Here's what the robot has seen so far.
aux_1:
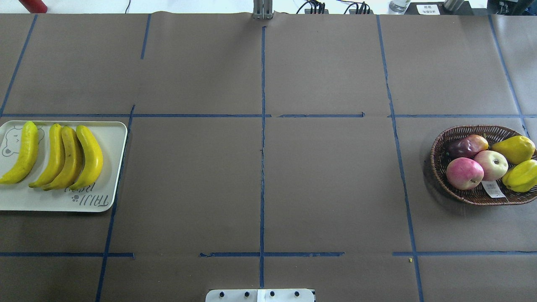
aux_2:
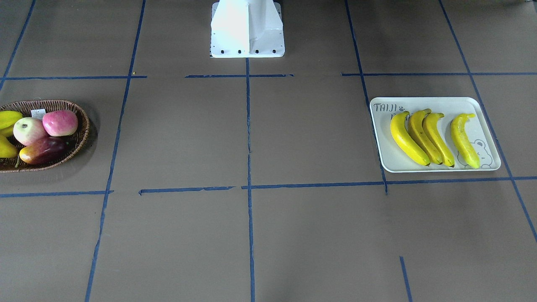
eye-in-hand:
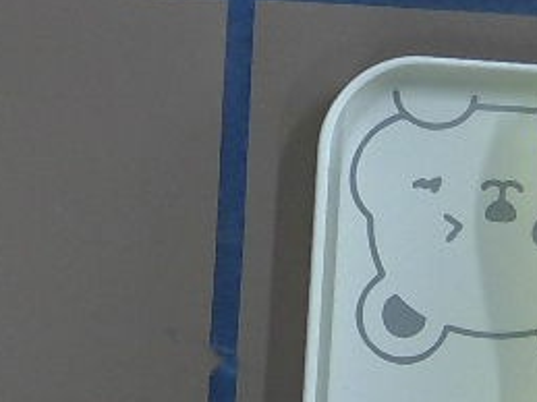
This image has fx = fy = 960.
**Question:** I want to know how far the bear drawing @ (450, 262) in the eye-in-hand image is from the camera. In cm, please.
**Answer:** 36.9

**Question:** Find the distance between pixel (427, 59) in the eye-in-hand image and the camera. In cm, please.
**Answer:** 35.2

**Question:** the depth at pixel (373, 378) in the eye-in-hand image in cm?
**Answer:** 36.4

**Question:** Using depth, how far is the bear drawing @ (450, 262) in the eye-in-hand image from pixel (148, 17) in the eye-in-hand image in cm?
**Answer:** 14.2

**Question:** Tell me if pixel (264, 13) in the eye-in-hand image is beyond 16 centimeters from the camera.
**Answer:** Yes.

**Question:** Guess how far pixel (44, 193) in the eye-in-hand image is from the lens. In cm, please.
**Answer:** 33.6

